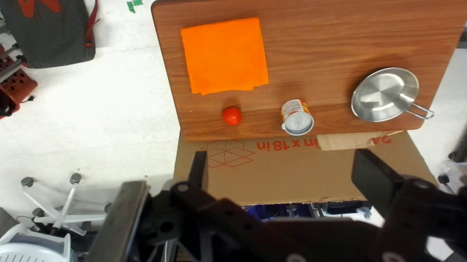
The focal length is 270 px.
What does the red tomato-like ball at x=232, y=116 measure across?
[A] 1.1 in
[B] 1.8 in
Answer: B
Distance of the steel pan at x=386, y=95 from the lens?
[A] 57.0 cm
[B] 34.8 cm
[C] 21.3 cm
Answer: A
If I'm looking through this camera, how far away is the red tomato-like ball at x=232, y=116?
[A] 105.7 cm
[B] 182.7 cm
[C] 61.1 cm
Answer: C
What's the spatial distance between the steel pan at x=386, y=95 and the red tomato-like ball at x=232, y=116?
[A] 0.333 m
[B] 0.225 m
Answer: A
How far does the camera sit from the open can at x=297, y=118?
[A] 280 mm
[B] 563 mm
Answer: B
